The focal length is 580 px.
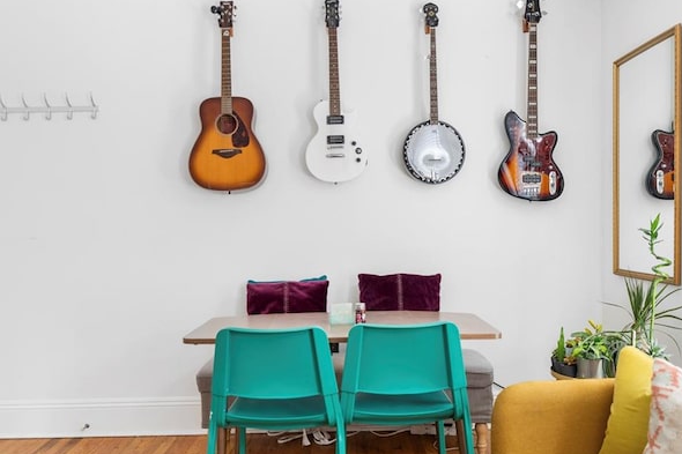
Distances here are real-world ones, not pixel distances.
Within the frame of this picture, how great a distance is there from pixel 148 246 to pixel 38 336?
769mm

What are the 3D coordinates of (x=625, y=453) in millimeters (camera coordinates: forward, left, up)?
(1524, -759, -603)

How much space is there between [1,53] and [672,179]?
3410mm

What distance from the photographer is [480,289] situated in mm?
3145

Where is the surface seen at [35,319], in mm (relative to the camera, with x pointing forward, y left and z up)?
(3111, 1655, -501)

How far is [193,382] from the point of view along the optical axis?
3110 millimetres

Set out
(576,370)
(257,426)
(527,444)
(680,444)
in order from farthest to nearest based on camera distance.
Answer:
(576,370) → (257,426) → (527,444) → (680,444)

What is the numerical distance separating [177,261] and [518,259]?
1859 mm

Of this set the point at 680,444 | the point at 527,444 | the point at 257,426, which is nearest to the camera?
the point at 680,444

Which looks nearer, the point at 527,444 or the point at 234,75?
the point at 527,444

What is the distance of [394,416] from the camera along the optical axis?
2.01 meters

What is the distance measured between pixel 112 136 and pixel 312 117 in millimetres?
1082

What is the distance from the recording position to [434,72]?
3069 millimetres

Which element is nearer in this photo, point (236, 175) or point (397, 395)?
point (397, 395)

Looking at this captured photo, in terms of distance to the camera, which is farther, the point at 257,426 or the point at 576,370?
the point at 576,370

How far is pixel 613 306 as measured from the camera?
3.07 metres

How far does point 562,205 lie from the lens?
10.3ft

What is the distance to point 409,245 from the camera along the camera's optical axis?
10.3 feet

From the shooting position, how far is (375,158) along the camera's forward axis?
3129 millimetres

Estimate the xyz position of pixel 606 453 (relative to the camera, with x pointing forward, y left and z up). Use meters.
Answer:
(1.56, -0.72, -0.62)

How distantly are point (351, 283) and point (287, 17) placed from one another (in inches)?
58.5

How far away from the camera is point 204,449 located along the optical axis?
284 cm

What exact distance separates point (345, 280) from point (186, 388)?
1.04 m
